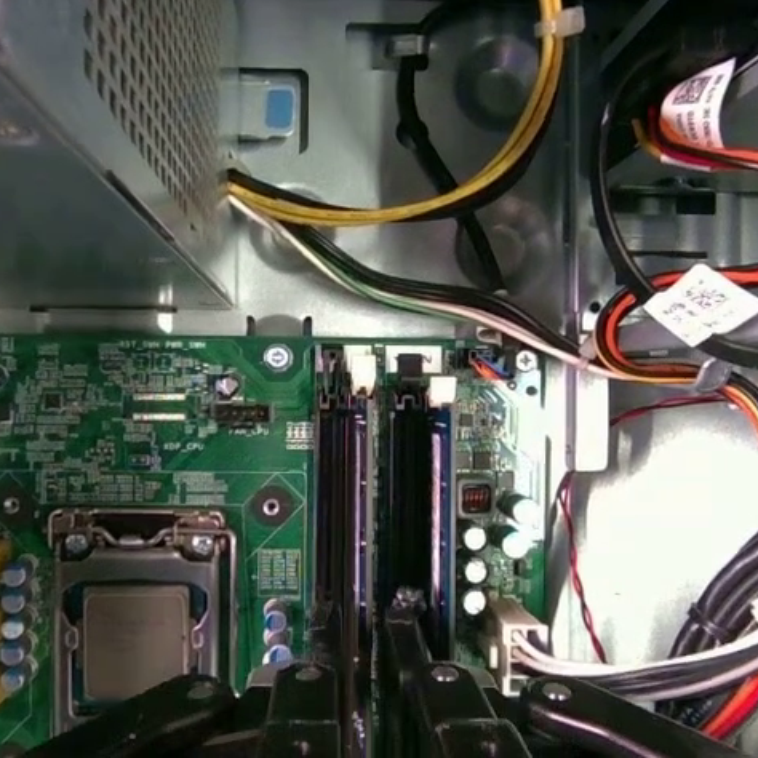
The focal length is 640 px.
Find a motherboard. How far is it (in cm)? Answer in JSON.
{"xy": [66, 522], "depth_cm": 17.9}
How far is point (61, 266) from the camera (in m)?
0.12
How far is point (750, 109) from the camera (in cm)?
13.5
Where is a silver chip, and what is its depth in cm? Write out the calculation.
Pixel: (138, 626)
Endpoints: (82, 643), (189, 643)
Size in pixels = 189 - 82 = 107 px
Physical size ≈ 3.0 cm
Distance from the camera = focal length · physical size / size in pixels = 640 · 3.0 / 107 = 17.9 cm
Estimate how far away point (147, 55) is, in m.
0.09
